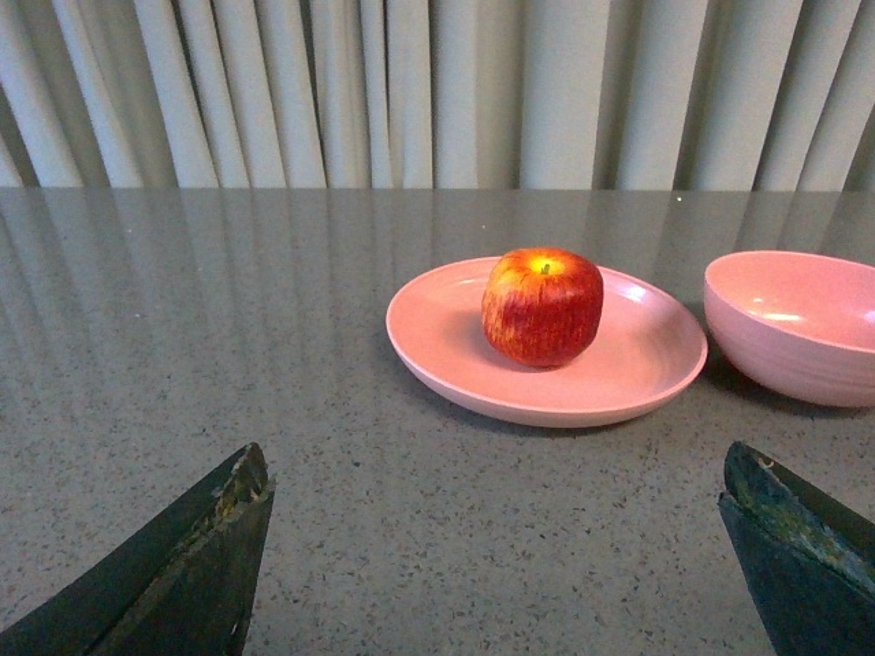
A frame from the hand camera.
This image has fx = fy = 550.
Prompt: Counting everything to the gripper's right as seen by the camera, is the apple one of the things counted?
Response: Yes.

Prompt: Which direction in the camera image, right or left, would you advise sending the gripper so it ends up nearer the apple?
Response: Right.

